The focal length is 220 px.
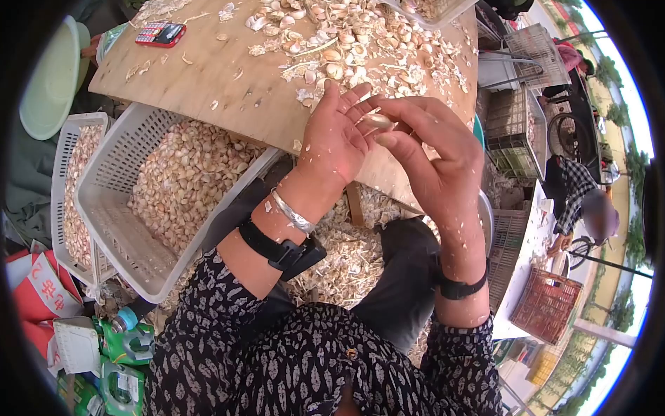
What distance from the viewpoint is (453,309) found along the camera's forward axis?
0.23 m

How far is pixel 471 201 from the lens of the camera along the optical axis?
0.482 feet

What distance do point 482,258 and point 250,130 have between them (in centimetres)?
34.6

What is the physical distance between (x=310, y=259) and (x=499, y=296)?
103.3cm

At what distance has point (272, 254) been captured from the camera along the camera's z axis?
21.8 cm

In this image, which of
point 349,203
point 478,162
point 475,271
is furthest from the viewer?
point 349,203

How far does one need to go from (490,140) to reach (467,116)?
81.2 cm

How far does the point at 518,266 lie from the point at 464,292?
0.84 m

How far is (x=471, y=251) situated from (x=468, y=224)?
38mm

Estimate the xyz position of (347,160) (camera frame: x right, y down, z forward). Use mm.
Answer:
(17, -53, 233)

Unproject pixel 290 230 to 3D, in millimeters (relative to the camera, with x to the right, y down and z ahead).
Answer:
(-44, 23, 221)

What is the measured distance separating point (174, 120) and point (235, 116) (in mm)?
395

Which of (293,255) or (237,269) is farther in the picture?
(293,255)

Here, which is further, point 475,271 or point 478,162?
point 475,271

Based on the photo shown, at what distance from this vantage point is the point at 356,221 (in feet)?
1.75

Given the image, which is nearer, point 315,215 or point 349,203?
point 315,215

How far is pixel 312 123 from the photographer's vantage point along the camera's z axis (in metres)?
0.22

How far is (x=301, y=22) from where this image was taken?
288mm

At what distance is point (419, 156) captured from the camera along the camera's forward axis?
154 mm

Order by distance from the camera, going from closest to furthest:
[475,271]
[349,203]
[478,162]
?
[478,162], [475,271], [349,203]

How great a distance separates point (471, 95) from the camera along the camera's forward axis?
415 mm

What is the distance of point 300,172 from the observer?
0.22 meters

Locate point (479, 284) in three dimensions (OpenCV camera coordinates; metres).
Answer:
(0.174, 0.089, 0.200)
